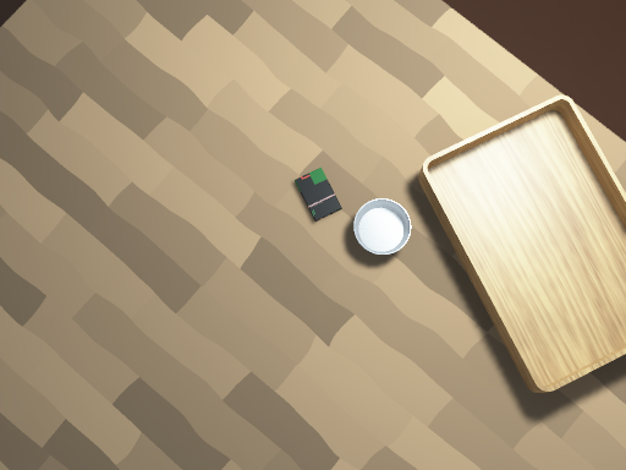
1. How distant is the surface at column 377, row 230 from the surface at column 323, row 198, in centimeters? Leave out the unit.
8
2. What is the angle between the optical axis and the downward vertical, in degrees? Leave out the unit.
11
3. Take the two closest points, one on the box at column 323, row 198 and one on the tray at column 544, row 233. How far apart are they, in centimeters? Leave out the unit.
10
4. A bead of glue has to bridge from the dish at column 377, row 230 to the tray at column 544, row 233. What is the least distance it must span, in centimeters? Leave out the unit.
4
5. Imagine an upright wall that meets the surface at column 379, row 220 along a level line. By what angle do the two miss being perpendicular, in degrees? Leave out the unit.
0
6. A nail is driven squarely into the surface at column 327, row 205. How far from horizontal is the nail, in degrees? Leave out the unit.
89
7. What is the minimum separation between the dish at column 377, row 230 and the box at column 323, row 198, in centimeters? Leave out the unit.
2
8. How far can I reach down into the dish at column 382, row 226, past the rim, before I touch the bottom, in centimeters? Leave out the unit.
2
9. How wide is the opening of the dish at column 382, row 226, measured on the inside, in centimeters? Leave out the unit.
7
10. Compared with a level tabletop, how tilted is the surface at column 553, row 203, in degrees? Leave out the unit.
0
